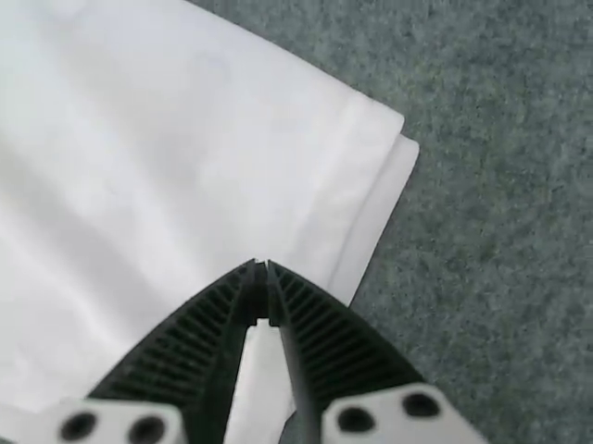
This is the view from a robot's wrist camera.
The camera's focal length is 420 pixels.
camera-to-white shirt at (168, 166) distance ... 0.137 metres
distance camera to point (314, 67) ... 0.143 metres
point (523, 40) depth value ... 0.154 metres
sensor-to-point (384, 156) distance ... 0.149 metres
